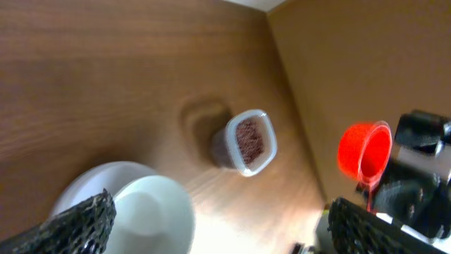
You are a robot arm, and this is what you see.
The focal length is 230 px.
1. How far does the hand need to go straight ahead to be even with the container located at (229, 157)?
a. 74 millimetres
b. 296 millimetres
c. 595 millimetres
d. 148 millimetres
b
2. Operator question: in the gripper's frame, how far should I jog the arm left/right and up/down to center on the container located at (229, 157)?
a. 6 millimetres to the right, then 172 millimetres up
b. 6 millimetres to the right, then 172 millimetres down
b
